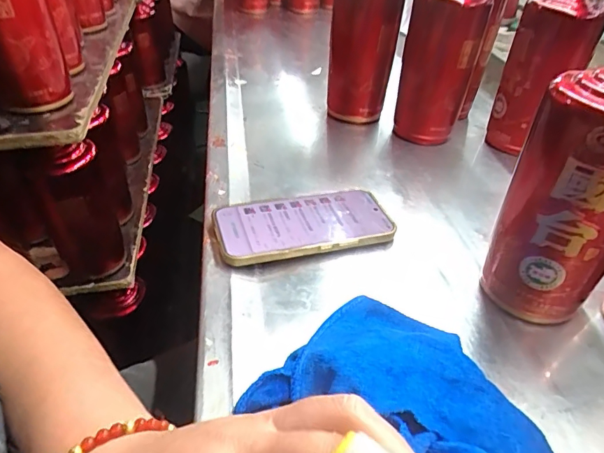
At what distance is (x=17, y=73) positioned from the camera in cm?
45.4

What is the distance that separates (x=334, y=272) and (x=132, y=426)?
0.218 metres

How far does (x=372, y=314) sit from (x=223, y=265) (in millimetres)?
129

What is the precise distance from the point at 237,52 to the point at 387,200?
1.454 feet

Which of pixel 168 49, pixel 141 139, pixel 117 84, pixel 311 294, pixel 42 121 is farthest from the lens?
pixel 168 49

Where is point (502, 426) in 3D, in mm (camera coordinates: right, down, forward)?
(109, 109, 250)

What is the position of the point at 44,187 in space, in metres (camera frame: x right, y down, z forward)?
(-0.278, -0.043, 0.493)

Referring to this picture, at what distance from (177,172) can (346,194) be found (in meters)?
0.691

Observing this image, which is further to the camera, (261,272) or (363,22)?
(363,22)

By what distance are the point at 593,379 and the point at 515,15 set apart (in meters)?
0.655

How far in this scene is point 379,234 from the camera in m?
0.409

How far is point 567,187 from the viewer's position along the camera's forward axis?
27.3 centimetres

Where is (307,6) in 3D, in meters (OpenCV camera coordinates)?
(0.011, -0.440, 0.916)

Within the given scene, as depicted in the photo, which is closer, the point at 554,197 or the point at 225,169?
the point at 554,197

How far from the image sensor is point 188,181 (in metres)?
1.044

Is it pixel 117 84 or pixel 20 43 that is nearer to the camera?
pixel 20 43

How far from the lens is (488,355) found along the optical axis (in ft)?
1.065

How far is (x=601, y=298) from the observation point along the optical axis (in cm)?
36.5

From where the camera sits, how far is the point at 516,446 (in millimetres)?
244

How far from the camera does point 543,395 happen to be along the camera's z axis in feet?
0.991

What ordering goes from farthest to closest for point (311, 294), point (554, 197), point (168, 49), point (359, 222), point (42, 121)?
point (168, 49)
point (42, 121)
point (359, 222)
point (311, 294)
point (554, 197)

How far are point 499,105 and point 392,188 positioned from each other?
0.181 meters

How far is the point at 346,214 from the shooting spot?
43.0cm
